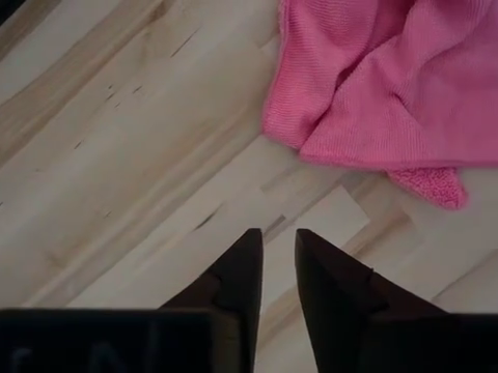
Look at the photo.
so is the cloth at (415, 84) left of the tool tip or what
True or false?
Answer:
false
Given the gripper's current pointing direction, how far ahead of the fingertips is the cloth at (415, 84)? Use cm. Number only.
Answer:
14.5
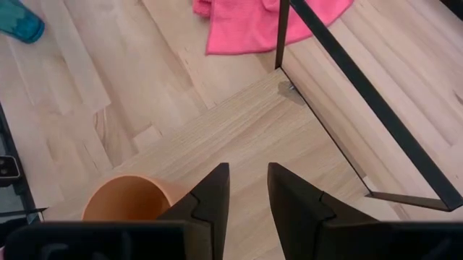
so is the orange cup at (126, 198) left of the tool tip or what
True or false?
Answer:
true
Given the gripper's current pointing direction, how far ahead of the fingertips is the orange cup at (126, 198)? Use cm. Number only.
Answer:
10.4
